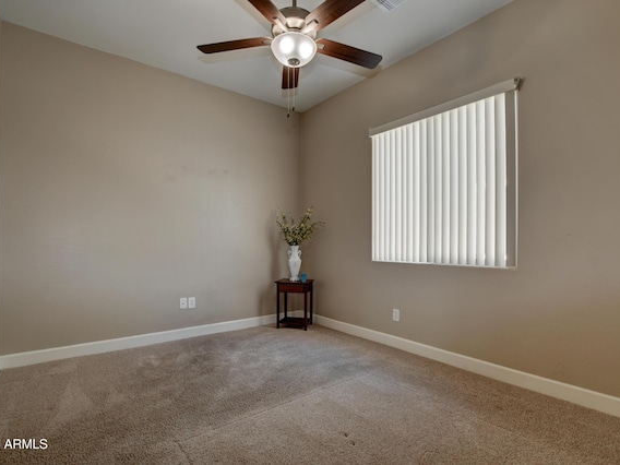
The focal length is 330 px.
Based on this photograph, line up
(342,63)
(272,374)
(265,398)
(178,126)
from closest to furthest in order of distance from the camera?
(265,398) < (272,374) < (342,63) < (178,126)

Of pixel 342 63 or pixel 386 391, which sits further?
pixel 342 63

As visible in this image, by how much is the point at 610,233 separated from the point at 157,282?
3.93 metres

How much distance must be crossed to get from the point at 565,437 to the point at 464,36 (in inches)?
117

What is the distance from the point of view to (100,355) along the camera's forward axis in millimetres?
3169

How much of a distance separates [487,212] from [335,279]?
2.02 m

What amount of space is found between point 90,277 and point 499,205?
12.3ft

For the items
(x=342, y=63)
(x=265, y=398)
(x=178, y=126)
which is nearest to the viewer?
(x=265, y=398)

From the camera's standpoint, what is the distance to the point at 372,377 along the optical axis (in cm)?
258

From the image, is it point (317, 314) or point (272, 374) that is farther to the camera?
point (317, 314)

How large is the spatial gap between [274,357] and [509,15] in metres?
3.45

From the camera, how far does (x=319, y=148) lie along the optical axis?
4412mm

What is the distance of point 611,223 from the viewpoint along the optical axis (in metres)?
1.99

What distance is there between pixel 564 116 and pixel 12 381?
448cm

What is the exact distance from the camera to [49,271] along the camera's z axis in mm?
3048

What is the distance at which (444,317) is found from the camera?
9.51ft

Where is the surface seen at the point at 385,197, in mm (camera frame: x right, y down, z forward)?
(822, -382, 3495)

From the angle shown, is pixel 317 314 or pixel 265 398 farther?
pixel 317 314

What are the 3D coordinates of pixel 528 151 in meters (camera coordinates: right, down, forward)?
(1.62, -0.60, 2.37)

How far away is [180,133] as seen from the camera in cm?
378

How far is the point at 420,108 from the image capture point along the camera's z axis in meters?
3.12

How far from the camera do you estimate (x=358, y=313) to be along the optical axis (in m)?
3.77

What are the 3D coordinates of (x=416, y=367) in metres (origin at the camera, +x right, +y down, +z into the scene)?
(0.91, 1.15, 2.77)
